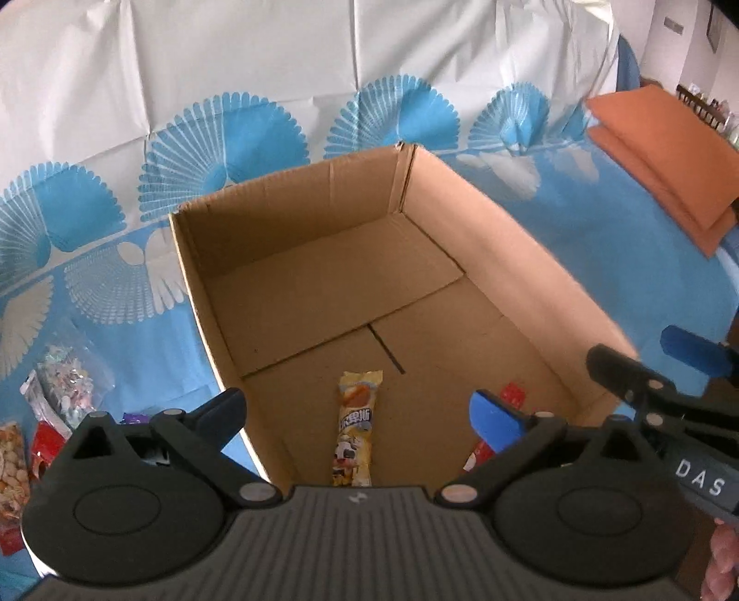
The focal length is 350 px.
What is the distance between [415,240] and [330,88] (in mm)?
285

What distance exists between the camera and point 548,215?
517mm

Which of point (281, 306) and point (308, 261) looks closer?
point (281, 306)

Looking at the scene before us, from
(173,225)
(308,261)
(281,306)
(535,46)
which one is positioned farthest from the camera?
(535,46)

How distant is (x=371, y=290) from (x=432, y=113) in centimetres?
40.8

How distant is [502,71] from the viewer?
537mm

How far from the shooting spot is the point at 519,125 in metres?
0.61

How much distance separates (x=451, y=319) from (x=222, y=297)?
24.2 cm

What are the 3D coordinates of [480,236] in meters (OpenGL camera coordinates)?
(0.127, 0.077, -0.346)

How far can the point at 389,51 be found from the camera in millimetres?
449

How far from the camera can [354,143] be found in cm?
53.2

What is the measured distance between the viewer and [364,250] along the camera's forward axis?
15.56 inches

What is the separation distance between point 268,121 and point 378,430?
0.44 m

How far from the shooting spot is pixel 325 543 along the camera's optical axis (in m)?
0.05

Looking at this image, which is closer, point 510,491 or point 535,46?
point 510,491

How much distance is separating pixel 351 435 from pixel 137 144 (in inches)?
18.06

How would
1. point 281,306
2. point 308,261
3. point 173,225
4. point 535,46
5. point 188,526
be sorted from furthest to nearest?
point 535,46 → point 308,261 → point 281,306 → point 173,225 → point 188,526

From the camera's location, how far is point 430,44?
46.5cm

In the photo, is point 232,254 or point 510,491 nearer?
point 510,491

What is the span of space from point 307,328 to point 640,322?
0.48m

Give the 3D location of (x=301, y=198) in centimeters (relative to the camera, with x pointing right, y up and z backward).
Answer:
(-6.4, 11.8, -34.7)

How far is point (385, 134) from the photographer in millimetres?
546

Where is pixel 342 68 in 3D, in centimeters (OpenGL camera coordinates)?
(-2.9, 37.5, -43.8)
